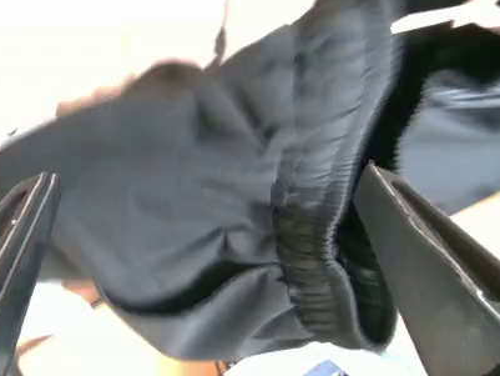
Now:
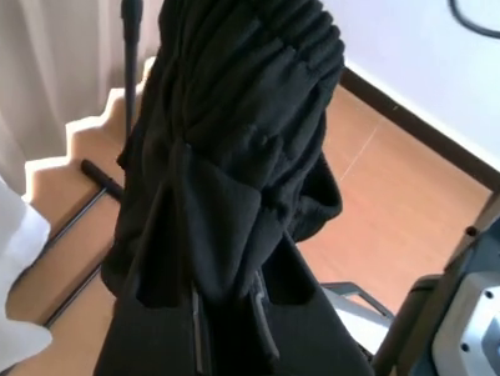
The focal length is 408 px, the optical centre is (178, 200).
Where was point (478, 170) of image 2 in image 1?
out of view
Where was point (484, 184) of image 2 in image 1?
out of view
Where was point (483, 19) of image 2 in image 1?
out of view
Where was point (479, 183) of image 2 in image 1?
out of view
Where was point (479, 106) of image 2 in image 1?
out of view
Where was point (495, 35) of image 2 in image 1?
out of view
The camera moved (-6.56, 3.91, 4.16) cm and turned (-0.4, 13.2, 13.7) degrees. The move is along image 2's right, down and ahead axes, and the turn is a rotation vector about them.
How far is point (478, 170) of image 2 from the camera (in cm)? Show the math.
Match in image 1: out of view, so can't triangulate
Estimated depth ≈ 154.1 cm
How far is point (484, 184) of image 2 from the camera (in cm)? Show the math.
Match in image 1: out of view, so can't triangulate
Estimated depth ≈ 155.9 cm
